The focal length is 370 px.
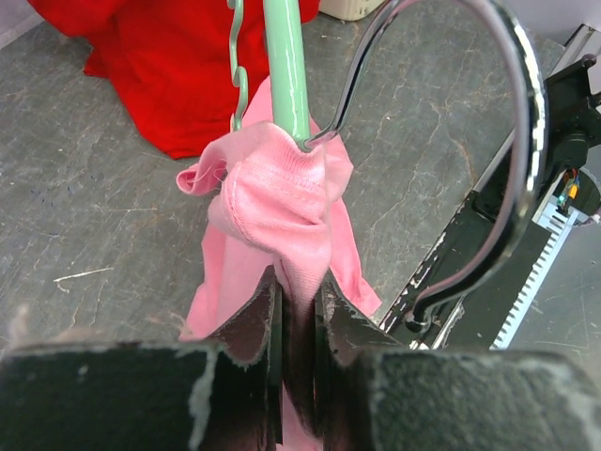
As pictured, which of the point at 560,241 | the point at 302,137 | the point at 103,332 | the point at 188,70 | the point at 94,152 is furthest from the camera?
the point at 188,70

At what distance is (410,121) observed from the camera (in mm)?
529

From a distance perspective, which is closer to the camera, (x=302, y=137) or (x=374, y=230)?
(x=302, y=137)

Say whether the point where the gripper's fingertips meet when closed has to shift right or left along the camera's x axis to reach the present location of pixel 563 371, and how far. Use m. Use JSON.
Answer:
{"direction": "right", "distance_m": 0.025}

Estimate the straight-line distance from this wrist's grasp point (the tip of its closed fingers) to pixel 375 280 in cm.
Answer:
30.5

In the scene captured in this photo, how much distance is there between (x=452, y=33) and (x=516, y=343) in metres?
0.489

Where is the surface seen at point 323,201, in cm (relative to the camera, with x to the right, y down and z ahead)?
(0.5, -0.7, 11.4)

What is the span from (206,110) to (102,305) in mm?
287

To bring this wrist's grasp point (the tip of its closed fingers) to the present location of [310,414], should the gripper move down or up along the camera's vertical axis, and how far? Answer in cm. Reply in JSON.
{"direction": "down", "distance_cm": 4.0}

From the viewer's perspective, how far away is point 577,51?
0.590m

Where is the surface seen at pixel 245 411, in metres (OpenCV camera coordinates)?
(-0.009, 0.028, 0.054)

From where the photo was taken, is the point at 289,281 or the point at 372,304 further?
the point at 372,304

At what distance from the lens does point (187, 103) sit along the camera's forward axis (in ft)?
1.703

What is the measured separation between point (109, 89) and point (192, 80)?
0.418 ft

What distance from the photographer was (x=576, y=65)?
371 millimetres

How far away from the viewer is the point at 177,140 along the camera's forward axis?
1.627 ft

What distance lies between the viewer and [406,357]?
0.108ft

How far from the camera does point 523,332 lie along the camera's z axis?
0.416m

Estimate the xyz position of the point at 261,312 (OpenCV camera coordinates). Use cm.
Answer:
(-1.2, 2.3, 9.5)

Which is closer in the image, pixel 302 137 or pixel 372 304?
pixel 302 137

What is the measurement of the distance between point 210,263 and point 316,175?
324mm

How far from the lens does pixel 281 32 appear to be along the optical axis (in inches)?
4.43

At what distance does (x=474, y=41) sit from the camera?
0.594 m

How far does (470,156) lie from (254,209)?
0.477m

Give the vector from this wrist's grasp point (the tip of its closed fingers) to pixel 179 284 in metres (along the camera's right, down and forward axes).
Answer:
(-0.147, 0.051, 0.283)

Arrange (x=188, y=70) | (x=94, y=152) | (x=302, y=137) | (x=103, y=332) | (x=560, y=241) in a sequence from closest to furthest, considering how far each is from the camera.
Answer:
(x=302, y=137)
(x=103, y=332)
(x=560, y=241)
(x=94, y=152)
(x=188, y=70)

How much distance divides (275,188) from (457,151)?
46.8 cm
